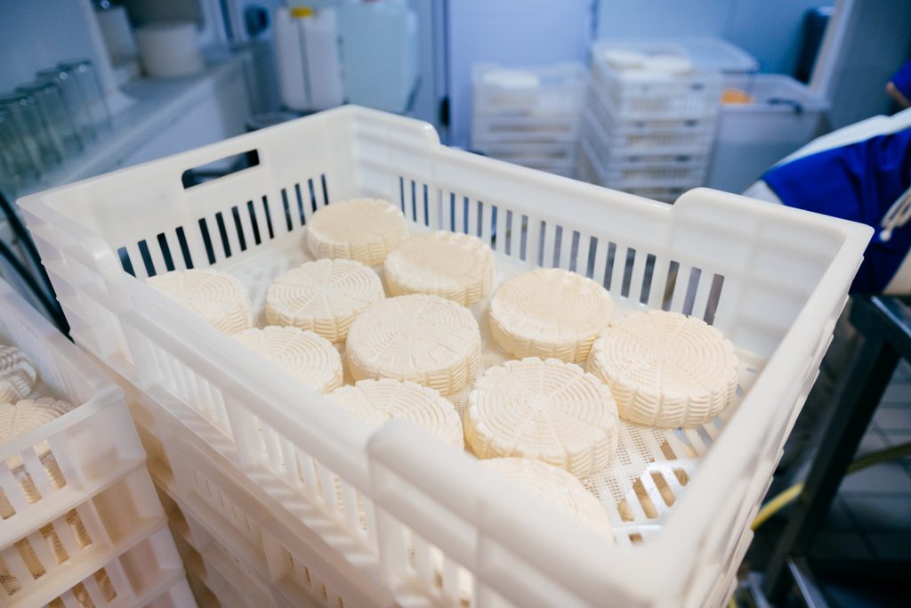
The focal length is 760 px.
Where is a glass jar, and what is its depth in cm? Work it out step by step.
Position in the image: (54, 116)
Endpoints: (36, 80), (76, 154)
Apparent size = sqrt((76 - 36)**2 + (154 - 80)**2) = 84 px
Real size ~ 19.5 cm
Distance = focal length * real size / apparent size = 760 * 19.5 / 84 = 176.4 cm
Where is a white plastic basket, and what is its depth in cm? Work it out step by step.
Position in the image: (654, 90)
Endpoints: (591, 78), (720, 101)
Apparent size = sqrt((720 - 591)**2 + (101 - 78)**2) = 131 px
Real size ~ 40.4 cm
Distance = focal length * real size / apparent size = 760 * 40.4 / 131 = 234.4 cm
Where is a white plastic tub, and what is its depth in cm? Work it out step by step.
Position in the image: (763, 128)
Endpoints: (709, 185), (805, 85)
Apparent size = sqrt((805 - 709)**2 + (185 - 85)**2) = 139 px
Real size ~ 45.1 cm
Distance = focal length * real size / apparent size = 760 * 45.1 / 139 = 246.6 cm
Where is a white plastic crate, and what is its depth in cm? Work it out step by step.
Position in the image: (695, 51)
Endpoints: (609, 38), (757, 62)
Apparent size = sqrt((757 - 609)**2 + (62 - 38)**2) = 150 px
Real size ~ 52.8 cm
Distance = focal length * real size / apparent size = 760 * 52.8 / 150 = 267.5 cm
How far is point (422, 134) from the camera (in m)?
1.468
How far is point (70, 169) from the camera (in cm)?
174.3
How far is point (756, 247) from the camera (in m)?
1.222
